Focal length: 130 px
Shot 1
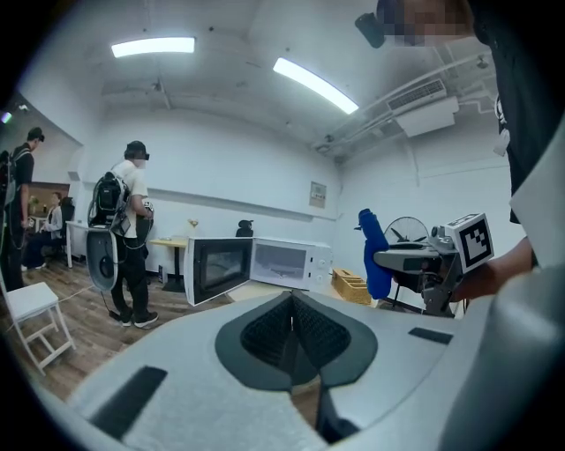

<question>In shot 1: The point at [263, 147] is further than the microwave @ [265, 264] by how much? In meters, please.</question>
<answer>1.7 meters</answer>
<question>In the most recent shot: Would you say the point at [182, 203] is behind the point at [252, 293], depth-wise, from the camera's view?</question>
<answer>yes</answer>
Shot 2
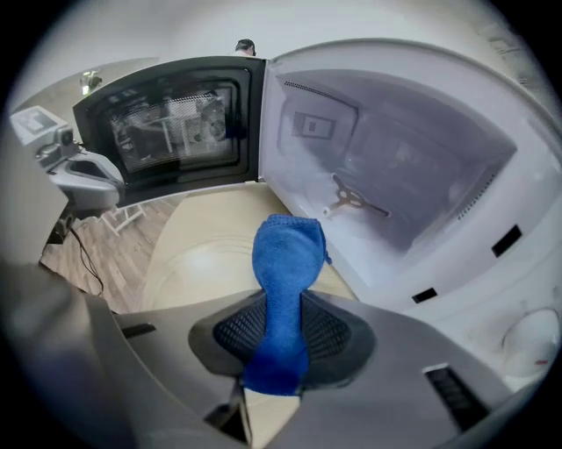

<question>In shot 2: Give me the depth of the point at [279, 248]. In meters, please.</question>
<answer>0.1 meters</answer>
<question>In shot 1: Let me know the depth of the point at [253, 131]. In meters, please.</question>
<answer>2.3 meters</answer>
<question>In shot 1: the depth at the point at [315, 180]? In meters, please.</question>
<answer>2.9 meters</answer>
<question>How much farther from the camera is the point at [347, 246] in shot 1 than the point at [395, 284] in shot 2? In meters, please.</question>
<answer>2.7 meters</answer>
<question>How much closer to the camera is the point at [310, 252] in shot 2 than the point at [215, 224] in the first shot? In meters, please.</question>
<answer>2.1 meters</answer>
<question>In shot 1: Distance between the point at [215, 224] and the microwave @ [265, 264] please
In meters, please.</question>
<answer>1.9 meters</answer>
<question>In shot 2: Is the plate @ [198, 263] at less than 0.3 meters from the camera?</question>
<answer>yes</answer>
